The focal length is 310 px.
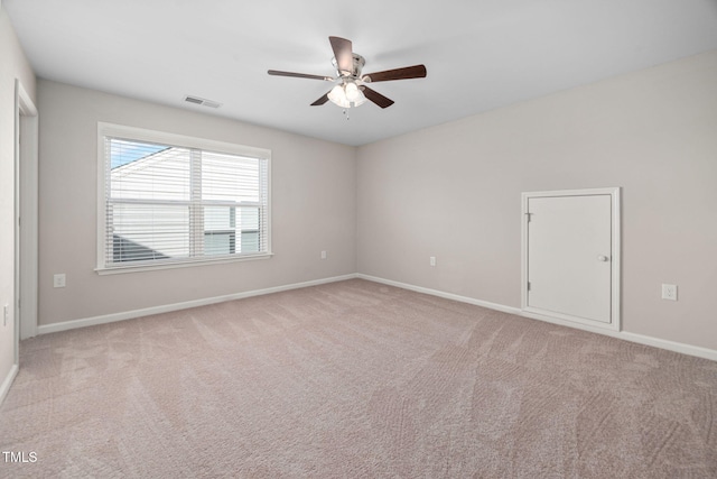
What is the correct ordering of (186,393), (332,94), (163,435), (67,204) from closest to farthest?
(163,435) < (186,393) < (332,94) < (67,204)

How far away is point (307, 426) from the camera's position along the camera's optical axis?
1.71 meters

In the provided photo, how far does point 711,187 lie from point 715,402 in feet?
5.51

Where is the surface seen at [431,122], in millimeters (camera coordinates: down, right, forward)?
(-1641, 1034, 4352)

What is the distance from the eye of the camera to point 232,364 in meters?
2.45

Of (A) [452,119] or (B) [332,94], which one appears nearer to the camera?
(B) [332,94]

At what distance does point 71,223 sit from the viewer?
3.17 meters

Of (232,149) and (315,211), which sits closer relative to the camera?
(232,149)

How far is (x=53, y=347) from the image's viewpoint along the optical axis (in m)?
2.73

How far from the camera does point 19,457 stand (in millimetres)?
1475

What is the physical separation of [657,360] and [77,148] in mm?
5657

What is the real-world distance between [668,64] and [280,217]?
15.0 feet

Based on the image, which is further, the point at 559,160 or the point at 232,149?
the point at 232,149

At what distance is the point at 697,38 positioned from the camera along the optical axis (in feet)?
7.64

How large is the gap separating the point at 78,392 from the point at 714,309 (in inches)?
188

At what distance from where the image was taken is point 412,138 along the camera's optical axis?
4812 millimetres

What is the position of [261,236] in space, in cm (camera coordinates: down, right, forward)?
(-5, -146, 466)

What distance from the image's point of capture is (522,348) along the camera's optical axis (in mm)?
2754

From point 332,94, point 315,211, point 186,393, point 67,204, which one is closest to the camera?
point 186,393

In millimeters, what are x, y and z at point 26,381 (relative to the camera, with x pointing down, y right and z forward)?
(987, -2304, 2143)

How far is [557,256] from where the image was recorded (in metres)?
3.37

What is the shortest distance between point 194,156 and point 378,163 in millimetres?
2848

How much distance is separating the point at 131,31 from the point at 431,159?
3.60 metres
